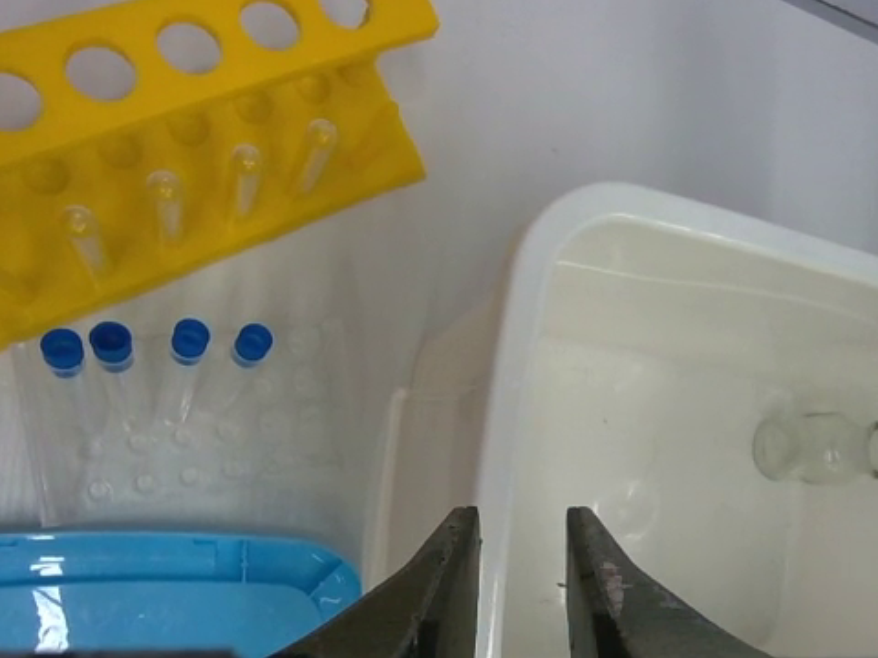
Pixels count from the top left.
Q1. For the white tub at (668, 320) to end up at the blue ribbed lid at (110, 340), does it shift right or left?
A1. Left.

Q2. Does the white tub at (668, 320) need to move down or up in the image so that it reaches the yellow rack at (249, 130)?
A2. Up.

Q3. Gripper stays still; the yellow rack at (249, 130) moves. Left or right in the image to align?
A3. Right.

Q4. Is it true that advancing the gripper 8 inches would make its fingertips overshoot the blue ribbed lid at (110, 340)? True or false?
A4. True.

Q5. To put the yellow rack at (249, 130) at the blue ribbed lid at (110, 340), which way in the frame must it move? Answer with up or down.
A5. Down.

